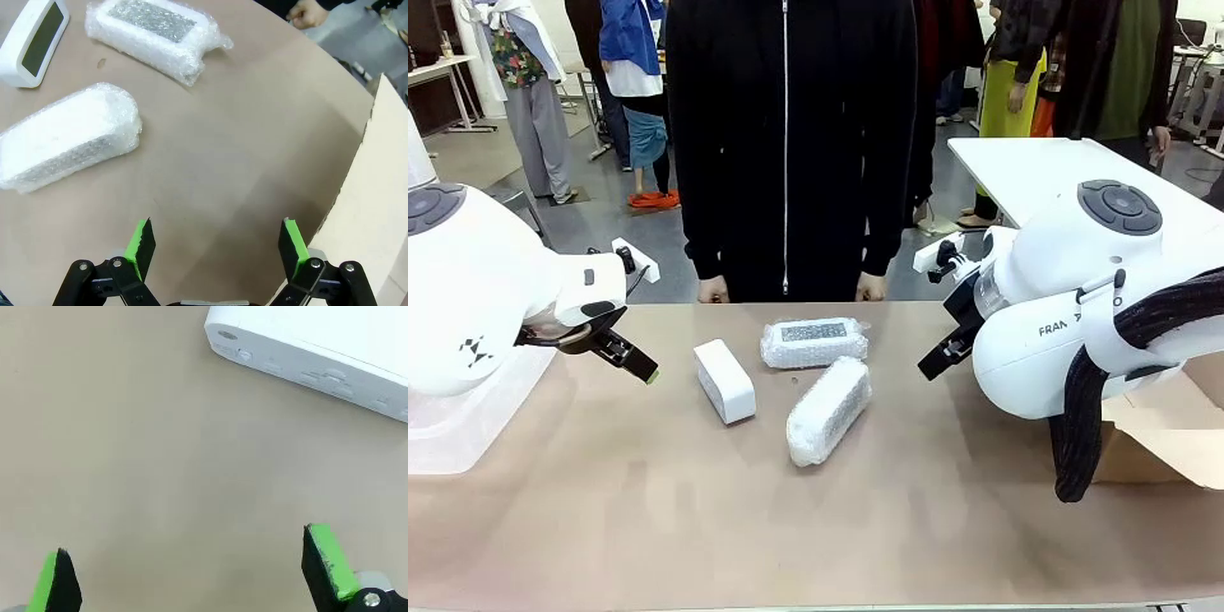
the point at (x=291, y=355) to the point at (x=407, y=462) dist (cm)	10.6
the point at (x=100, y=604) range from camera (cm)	24.9
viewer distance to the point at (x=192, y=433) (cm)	24.7
